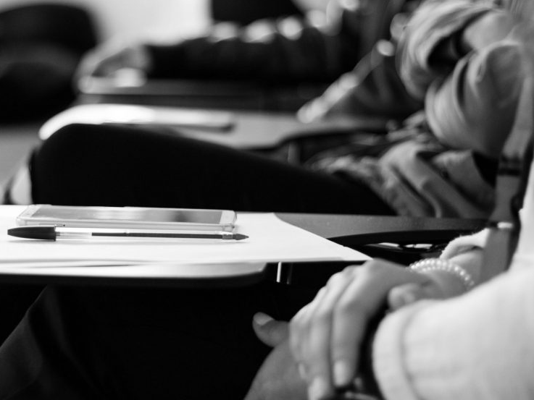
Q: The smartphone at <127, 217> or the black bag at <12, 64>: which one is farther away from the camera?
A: The black bag
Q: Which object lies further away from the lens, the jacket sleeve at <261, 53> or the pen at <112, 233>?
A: The jacket sleeve
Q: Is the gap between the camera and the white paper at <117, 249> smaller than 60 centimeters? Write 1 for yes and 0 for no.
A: 0
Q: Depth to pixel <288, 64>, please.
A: About 183 centimeters
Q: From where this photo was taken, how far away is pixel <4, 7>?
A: About 300 centimeters
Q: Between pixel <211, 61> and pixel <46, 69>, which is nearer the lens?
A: Pixel <211, 61>
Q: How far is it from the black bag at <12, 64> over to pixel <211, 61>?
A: About 96 centimeters
